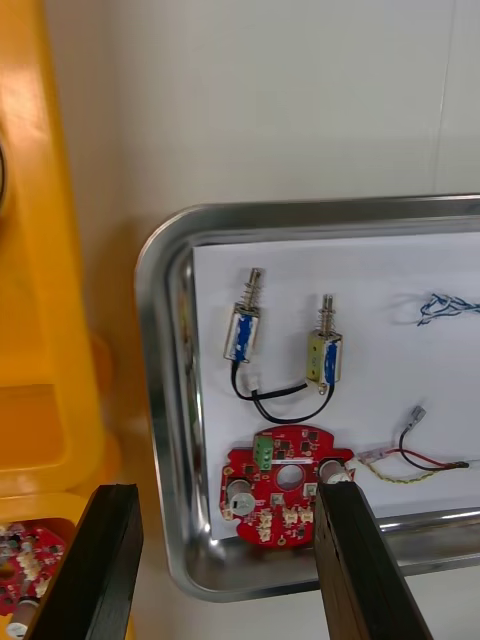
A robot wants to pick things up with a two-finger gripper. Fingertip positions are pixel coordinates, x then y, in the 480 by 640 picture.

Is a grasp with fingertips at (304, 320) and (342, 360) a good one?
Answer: No

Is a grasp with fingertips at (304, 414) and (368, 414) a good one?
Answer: No

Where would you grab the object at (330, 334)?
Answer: [[290, 359], [351, 357]]

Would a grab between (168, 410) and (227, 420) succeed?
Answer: No

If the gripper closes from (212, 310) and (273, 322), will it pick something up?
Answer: Yes

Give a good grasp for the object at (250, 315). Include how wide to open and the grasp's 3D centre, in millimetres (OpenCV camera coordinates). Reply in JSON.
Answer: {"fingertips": [[205, 333], [269, 340]], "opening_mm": 37, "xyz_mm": [4, 15, 227]}

